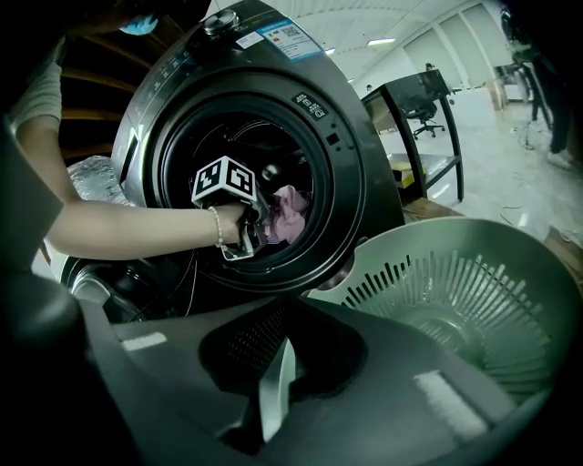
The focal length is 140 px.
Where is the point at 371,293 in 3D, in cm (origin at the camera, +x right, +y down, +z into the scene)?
(15.7, 12.2, 23.2)

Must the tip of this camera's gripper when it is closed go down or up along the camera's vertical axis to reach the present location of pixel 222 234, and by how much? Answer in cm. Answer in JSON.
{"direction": "up", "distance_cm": 4.8}

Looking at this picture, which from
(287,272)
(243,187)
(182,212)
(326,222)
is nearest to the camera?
(182,212)

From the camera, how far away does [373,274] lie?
215 millimetres

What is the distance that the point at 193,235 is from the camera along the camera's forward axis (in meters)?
0.165

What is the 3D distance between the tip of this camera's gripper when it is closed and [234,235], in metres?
0.143

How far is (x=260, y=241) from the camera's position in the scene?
0.808ft

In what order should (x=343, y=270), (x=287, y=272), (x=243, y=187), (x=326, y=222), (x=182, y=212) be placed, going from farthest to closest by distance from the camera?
(x=287, y=272), (x=326, y=222), (x=343, y=270), (x=243, y=187), (x=182, y=212)

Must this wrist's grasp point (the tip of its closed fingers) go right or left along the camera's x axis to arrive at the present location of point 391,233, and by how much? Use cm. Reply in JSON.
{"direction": "right", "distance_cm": 15.8}

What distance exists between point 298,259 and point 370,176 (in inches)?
9.19

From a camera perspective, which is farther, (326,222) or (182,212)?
(326,222)

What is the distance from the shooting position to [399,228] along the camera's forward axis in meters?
0.172

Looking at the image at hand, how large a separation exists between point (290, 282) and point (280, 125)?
0.345 metres

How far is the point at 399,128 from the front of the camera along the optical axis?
412 millimetres

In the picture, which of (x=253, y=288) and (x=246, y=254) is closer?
(x=246, y=254)

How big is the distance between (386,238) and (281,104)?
0.874 feet

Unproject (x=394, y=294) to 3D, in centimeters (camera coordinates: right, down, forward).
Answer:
(22.3, 13.6, 23.7)

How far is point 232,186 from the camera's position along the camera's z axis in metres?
0.187

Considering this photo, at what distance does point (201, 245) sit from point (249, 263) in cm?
16.7

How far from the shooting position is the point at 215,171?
18.4cm

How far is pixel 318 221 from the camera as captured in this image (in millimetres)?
276

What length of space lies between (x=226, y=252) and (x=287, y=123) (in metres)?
0.241

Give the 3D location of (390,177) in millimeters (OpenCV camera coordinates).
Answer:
(194, -103, 224)

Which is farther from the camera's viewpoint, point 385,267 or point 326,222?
point 326,222

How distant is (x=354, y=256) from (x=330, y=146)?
186 millimetres

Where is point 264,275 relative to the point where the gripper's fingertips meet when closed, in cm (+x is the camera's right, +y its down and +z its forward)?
(-6.0, 6.3, 23.9)

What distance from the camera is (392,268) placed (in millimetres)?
207
